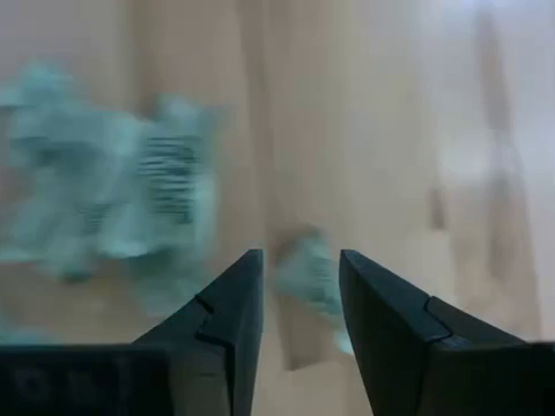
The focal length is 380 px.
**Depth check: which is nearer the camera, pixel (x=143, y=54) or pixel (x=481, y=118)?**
Pixel (x=143, y=54)

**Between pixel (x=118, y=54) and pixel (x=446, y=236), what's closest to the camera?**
Pixel (x=118, y=54)

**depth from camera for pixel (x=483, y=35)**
About 19 cm

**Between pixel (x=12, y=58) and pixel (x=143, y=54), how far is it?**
About 4 cm

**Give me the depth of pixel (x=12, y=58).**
About 11 cm

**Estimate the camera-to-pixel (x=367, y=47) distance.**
About 16 cm

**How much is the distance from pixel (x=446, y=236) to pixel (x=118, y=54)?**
About 16 cm

